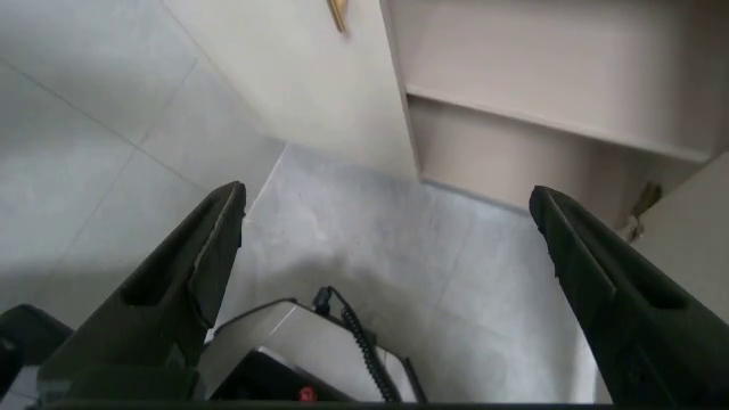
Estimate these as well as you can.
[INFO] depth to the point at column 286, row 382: 619 millimeters
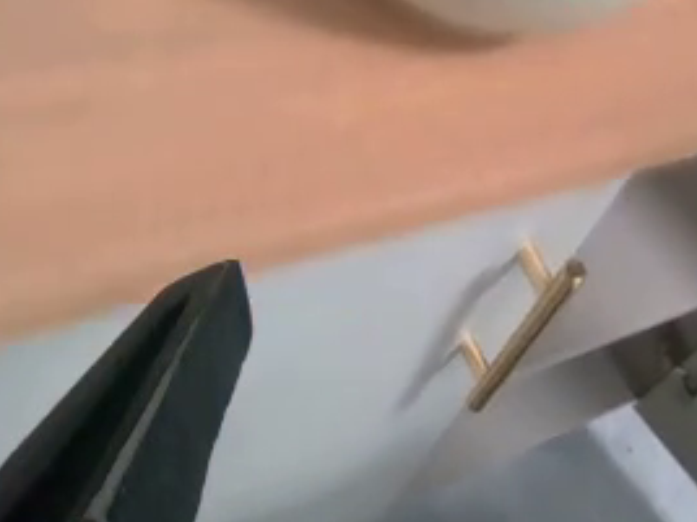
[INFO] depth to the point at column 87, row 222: 208 millimeters
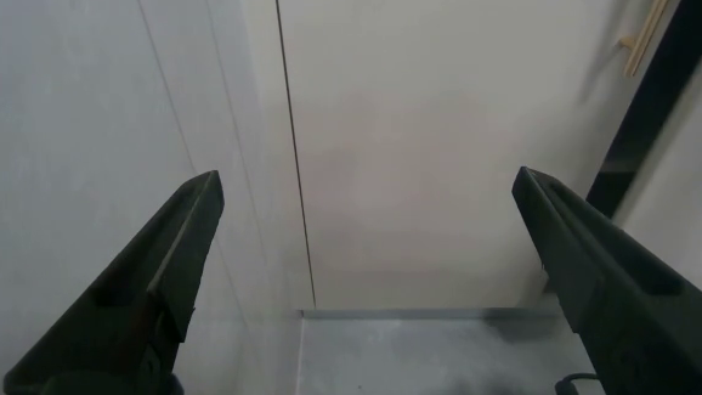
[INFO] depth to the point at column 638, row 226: 590 millimeters
